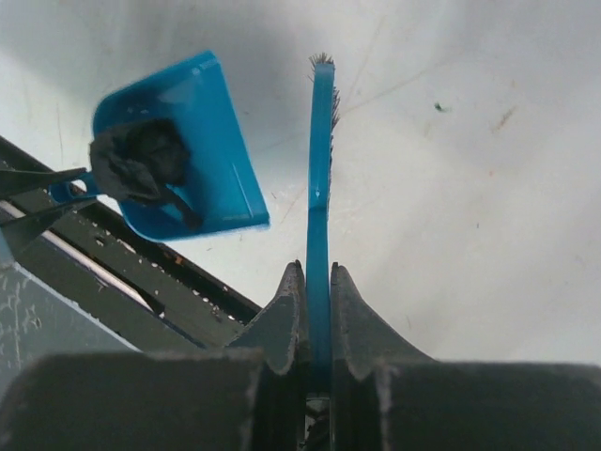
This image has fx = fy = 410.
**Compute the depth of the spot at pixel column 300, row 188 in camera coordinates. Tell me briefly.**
35.8cm or so.

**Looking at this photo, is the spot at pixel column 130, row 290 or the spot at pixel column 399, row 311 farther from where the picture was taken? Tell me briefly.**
The spot at pixel column 130, row 290, by depth.

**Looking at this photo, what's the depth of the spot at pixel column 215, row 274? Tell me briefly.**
About 42.3cm from the camera.

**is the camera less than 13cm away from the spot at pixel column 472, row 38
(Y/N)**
N

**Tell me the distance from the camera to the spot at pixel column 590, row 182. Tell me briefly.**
28.2cm, roughly.

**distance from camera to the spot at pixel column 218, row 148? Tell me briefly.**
Close to 30.4cm.

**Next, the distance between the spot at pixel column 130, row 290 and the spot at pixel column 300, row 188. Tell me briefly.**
Roughly 24.4cm in a straight line.

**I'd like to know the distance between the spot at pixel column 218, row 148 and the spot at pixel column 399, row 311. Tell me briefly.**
~21.3cm

